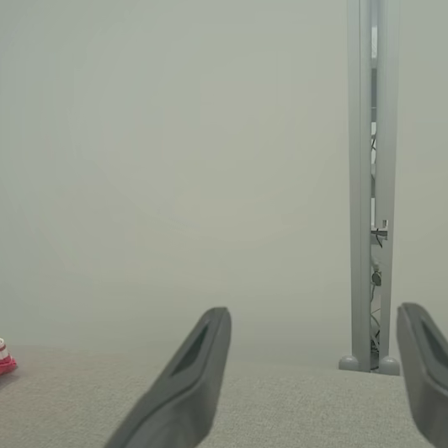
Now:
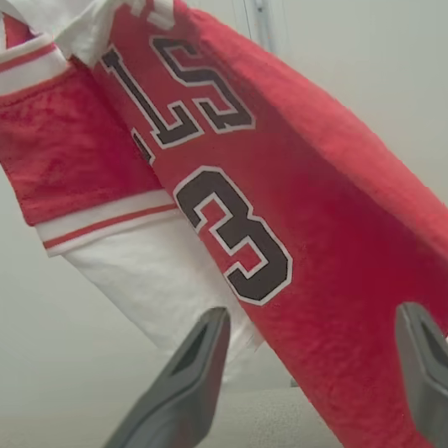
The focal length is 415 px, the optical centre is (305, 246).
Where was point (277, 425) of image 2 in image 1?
[332, 409]
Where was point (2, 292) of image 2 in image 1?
[71, 227]
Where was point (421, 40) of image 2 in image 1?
out of view
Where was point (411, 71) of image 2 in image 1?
out of view
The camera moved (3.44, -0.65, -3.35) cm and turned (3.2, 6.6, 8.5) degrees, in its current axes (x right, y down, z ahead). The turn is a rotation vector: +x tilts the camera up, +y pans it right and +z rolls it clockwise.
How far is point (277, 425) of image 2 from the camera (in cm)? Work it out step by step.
Same point in image 1: (332, 409)
Lens distortion: small
With the camera's turn undone = (332, 409) rotated by (-3.2, -6.6, -8.5) degrees = (310, 433)
Shift in x = 310 - 277 = 33 px
Pixels from centre = 310 - 305 = 5 px
Depth = (focal length * move right - pixels from centre * move ahead) / shift = (415 * 3.44 - 5 * (-3.35)) / 33 = (1427.6 - (-16.75)) / 33 = 1444.35 / 33 = 43.8 cm
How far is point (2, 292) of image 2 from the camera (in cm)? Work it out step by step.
Same point in image 1: (71, 227)
Lens distortion: small
With the camera's turn undone = (71, 227) rotated by (-3.2, -6.6, -8.5) degrees = (5, 291)
Shift in x = 5 - 2 = 3 px, too small to triangulate
Estimated depth: about 74.0 cm
